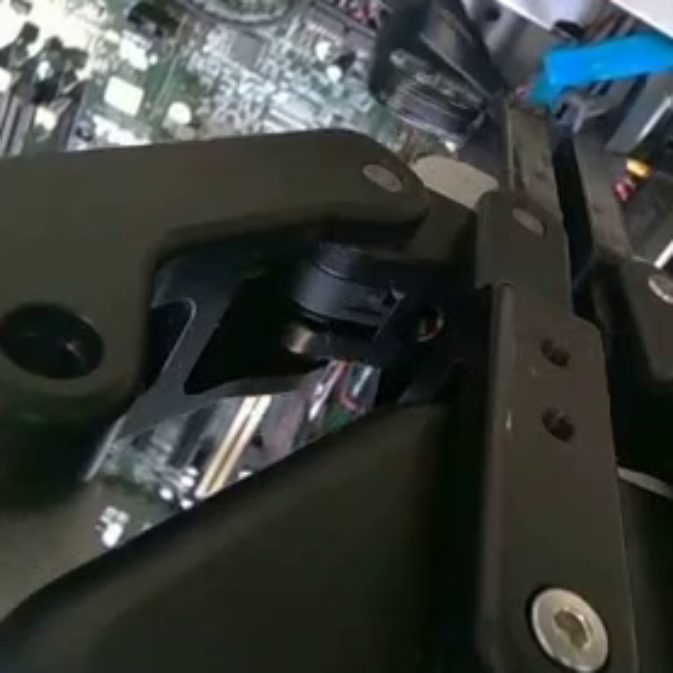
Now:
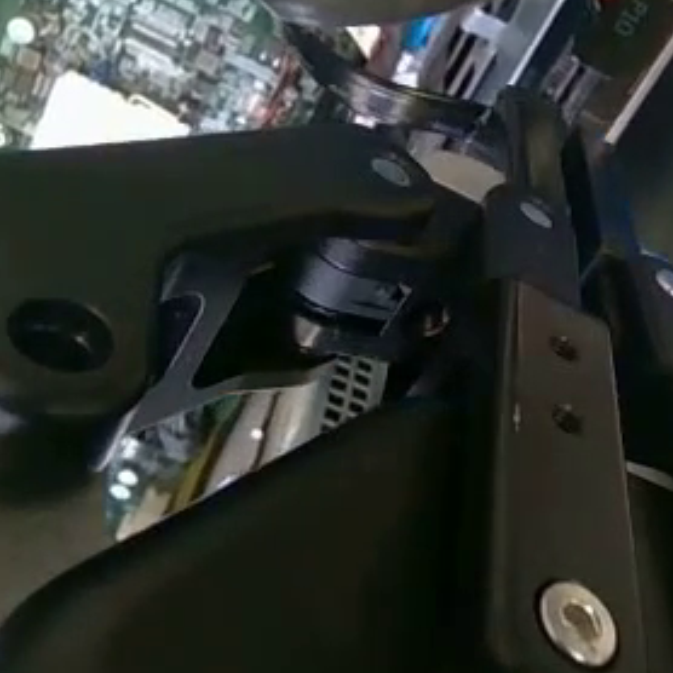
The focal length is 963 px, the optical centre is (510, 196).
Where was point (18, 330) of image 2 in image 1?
on the gripper
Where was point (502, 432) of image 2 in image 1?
on the gripper
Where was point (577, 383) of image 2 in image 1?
on the gripper
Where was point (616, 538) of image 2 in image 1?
on the gripper
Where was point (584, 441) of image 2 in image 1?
on the gripper
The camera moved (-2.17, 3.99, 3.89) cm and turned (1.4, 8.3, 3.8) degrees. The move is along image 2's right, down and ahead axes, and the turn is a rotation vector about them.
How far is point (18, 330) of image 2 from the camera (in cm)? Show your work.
Match in image 1: it moves with the camera, so can't triangulate
Depth by eye ≈ 7.1 cm
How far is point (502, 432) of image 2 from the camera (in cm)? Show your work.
Match in image 1: it moves with the camera, so can't triangulate
Depth by eye ≈ 8.0 cm
